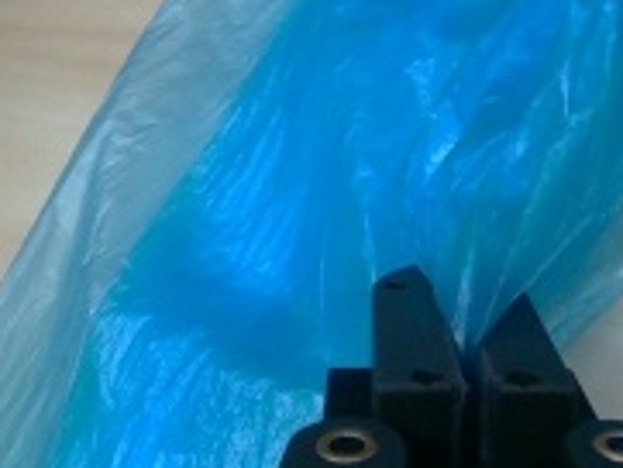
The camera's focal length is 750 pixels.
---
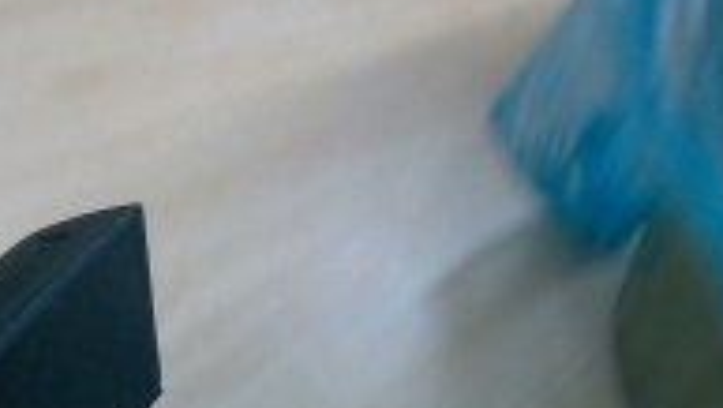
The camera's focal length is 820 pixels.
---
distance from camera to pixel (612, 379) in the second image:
233 millimeters
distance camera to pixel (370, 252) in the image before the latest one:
135 millimeters
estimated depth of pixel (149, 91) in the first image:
214 millimeters
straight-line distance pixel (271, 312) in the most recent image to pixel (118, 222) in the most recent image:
142 millimeters
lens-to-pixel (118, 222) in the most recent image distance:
94 millimeters
